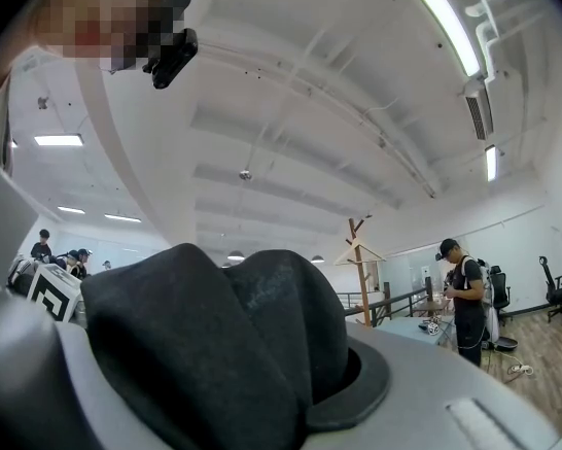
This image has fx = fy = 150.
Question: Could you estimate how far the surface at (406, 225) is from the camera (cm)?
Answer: Around 393.0 centimeters.

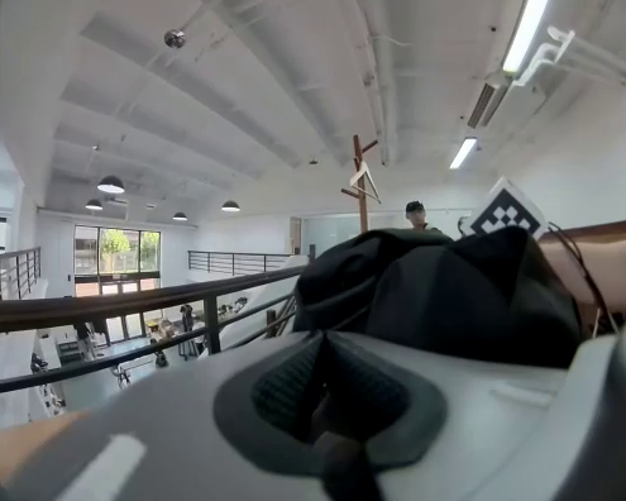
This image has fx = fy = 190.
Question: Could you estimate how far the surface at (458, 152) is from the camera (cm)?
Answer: Around 260.8 centimeters.

